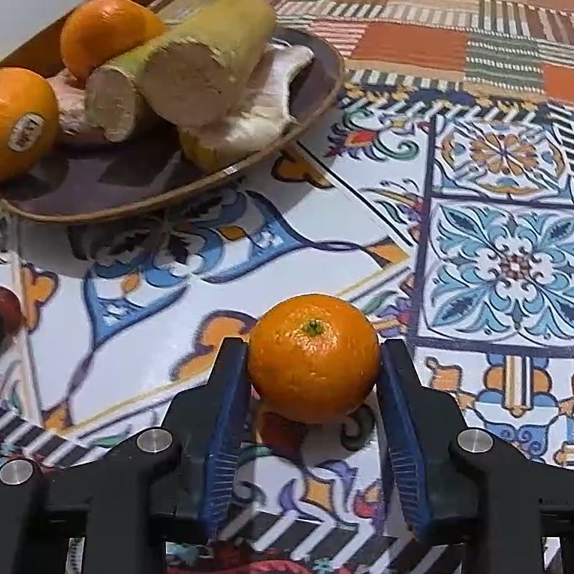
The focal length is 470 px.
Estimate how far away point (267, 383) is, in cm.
10.9
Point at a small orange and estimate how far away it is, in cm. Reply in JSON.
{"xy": [315, 354], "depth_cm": 10.5}
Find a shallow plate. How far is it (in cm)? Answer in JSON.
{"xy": [136, 175], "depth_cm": 20.6}
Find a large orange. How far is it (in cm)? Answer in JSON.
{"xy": [103, 29], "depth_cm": 19.1}
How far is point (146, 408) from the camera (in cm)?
13.3
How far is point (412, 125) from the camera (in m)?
0.23
